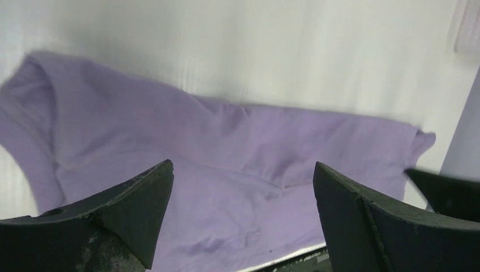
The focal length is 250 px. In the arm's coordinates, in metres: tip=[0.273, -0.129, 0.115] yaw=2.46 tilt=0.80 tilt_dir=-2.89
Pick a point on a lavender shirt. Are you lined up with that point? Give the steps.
Lavender shirt: at (95, 122)
Spot straight below the gripper: (185, 130)
Offset right in the image ≈ -0.073 m
Offset up in the image ≈ 0.015 m
Image right, in the arm's axes = (cos(yaw), sin(yaw)) = (cos(2.46), sin(2.46)) = (-0.777, 0.630)
Image up, in the arm's axes = (-sin(yaw), cos(yaw)) = (-0.630, -0.777)
Move = offset right * image right + offset up * image up = -0.073 * (-0.777, 0.630) + 0.015 * (-0.630, -0.777) = (0.047, -0.058) m
Goal = tip + move = (0.273, -0.129) + (0.047, -0.058) = (0.320, -0.187) m
Distance to move = sqrt(0.047^2 + (-0.058)^2) = 0.075 m
Lined up (within 0.02 m)? 0.075 >= 0.02, so no
